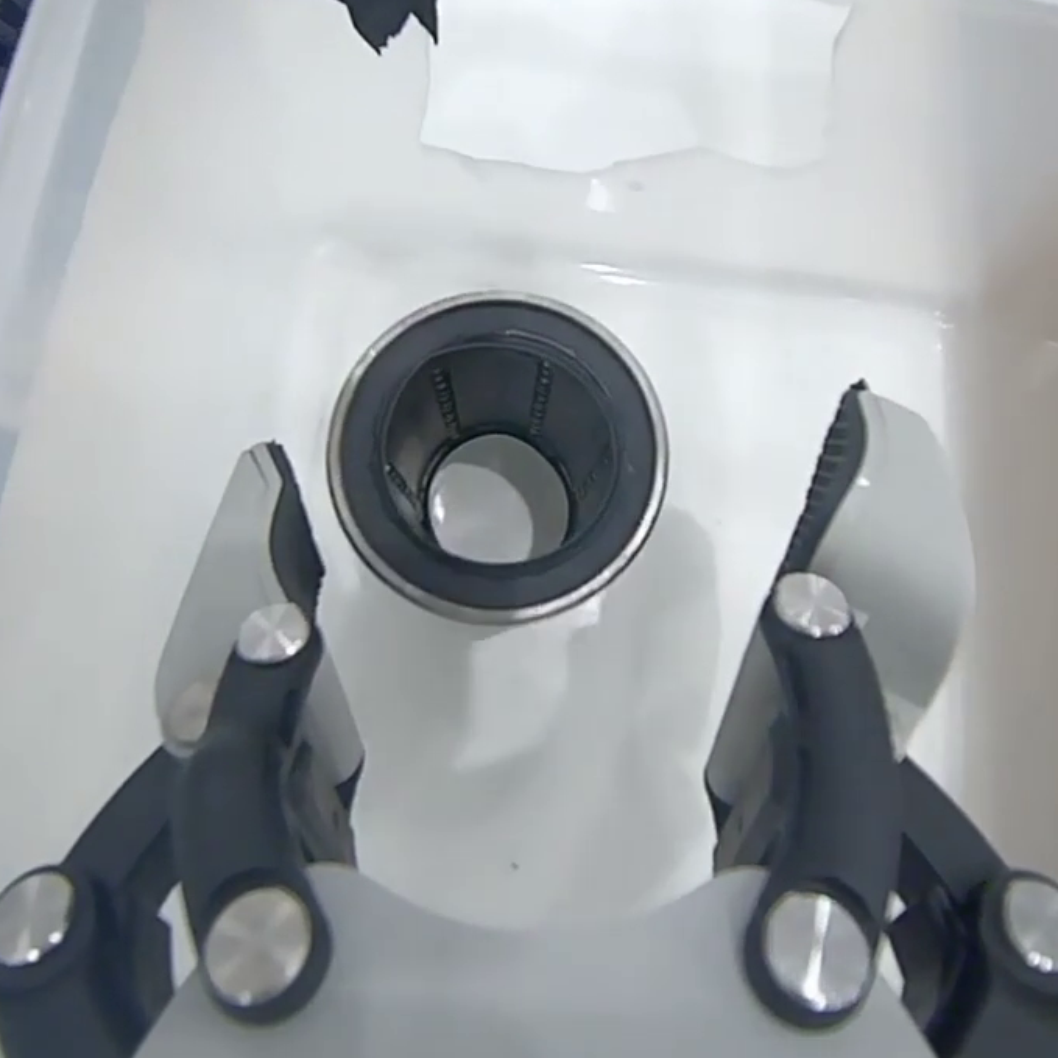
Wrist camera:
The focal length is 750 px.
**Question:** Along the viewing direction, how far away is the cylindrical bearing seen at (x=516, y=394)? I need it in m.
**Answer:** Approximately 0.138 metres

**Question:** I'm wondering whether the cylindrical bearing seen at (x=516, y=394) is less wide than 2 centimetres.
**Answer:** No

